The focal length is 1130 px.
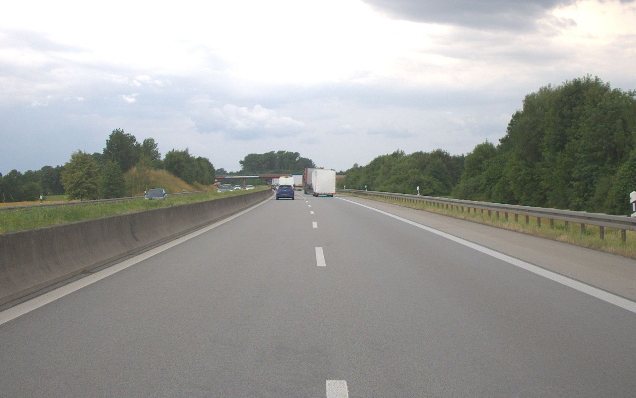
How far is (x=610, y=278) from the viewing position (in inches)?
707

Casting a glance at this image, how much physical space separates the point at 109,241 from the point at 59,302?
6.97 metres

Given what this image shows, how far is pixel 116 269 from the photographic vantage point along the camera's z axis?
19292 millimetres

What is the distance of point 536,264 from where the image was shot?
68.6 feet

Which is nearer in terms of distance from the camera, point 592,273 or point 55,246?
point 55,246

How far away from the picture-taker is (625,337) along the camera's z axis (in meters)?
11.3

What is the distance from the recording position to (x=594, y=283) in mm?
17339

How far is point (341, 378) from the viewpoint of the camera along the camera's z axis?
8866mm

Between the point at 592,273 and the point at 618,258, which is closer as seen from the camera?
the point at 592,273

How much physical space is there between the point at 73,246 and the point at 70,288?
228 centimetres

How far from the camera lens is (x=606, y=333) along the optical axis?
11571mm

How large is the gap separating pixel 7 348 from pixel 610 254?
1640 cm

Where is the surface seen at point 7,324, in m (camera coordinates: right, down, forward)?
(-3.29, 1.37, 12.08)

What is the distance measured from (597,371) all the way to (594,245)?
18.3 m

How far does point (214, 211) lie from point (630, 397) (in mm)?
34926

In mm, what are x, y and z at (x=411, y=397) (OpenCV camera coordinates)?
(683, 1432, 8087)

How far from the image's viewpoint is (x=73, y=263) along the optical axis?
58.2 feet

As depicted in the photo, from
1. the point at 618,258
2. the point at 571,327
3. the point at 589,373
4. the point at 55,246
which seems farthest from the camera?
the point at 618,258

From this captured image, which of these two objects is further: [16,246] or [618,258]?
[618,258]

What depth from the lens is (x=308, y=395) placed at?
320 inches

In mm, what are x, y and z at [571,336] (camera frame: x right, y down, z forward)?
(2543, 1392, 11271)

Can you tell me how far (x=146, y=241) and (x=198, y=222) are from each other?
10870mm

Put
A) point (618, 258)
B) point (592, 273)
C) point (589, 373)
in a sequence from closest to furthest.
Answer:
point (589, 373), point (592, 273), point (618, 258)
